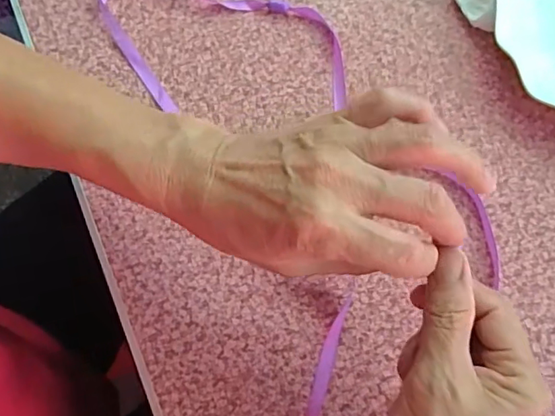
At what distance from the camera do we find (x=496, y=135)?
363 mm

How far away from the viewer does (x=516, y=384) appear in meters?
0.231

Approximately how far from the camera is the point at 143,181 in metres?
0.269

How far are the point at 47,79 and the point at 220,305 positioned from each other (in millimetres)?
169

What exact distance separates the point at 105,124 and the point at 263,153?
89 millimetres

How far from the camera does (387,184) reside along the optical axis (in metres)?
0.227

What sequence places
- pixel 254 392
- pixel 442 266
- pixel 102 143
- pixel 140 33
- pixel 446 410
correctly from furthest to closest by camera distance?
pixel 140 33
pixel 254 392
pixel 102 143
pixel 442 266
pixel 446 410

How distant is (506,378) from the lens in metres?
0.234

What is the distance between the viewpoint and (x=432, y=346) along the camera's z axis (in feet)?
0.777

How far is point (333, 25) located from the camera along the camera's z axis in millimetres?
394

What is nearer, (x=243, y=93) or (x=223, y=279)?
(x=223, y=279)

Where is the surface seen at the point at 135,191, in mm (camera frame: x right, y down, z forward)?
(-73, -9, 275)

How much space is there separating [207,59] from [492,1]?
22.1 centimetres

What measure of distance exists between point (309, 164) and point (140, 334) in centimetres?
17.7

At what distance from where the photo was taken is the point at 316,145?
0.796 feet

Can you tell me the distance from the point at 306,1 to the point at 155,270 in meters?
0.233

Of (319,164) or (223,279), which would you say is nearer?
(319,164)

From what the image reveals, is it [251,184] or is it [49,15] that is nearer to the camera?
[251,184]

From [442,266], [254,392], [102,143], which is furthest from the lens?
[254,392]

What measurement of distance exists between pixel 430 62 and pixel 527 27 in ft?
0.247

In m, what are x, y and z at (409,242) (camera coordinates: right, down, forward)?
(0.058, 0.015, 0.224)

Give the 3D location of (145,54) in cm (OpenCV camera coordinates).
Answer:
(-9.9, -11.6, 39.4)

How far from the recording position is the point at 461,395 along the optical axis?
22.6cm
